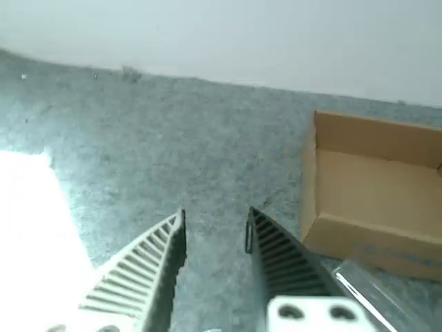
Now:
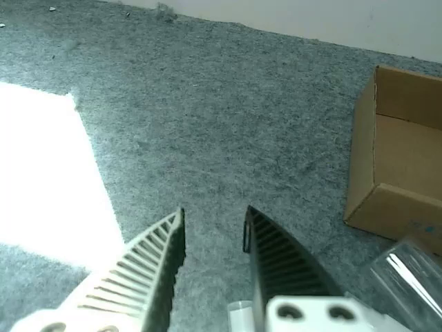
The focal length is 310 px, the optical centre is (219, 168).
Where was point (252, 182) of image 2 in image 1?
[216, 221]
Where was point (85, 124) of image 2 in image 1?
[59, 180]
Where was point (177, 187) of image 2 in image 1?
hidden
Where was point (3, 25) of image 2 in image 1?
out of view
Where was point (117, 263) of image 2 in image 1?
on the gripper
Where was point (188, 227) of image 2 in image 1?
hidden
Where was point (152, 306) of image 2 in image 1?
on the gripper
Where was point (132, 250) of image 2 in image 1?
on the gripper
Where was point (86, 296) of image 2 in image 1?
on the gripper
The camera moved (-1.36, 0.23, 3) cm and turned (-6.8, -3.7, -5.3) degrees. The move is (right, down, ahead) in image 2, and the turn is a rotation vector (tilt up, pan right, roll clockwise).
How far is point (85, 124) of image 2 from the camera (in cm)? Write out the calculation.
In image 1: (59, 180)
Lens distortion: small
Without the rotation = (59, 180) rotated by (6.8, 3.7, 5.3) degrees = (84, 130)
Disparity in y = 130 - 124 = 6 px, too small to triangulate
Estimated depth ≈ 29.1 cm
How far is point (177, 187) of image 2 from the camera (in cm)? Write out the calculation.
In image 1: hidden, so can't triangulate
Estimated depth ≈ 25.3 cm
